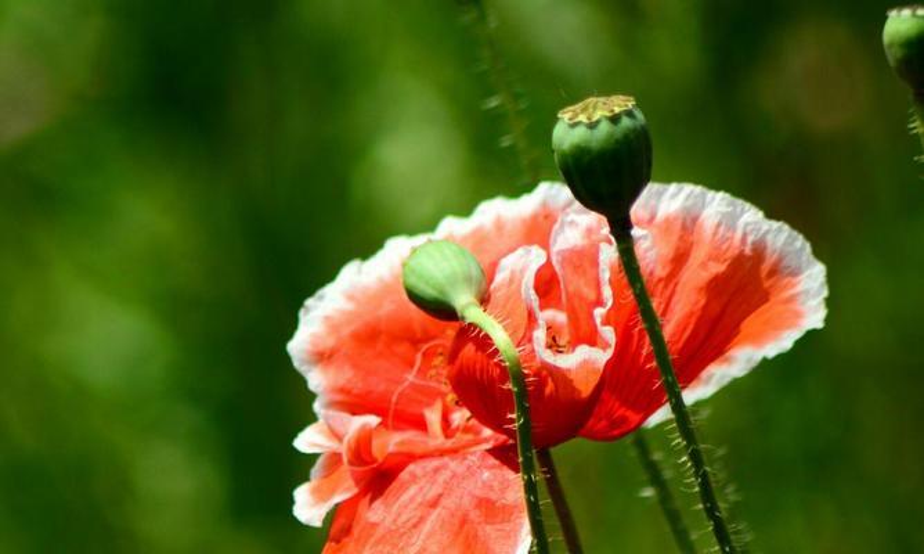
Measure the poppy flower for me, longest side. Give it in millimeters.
93 mm
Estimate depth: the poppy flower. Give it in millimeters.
461 mm
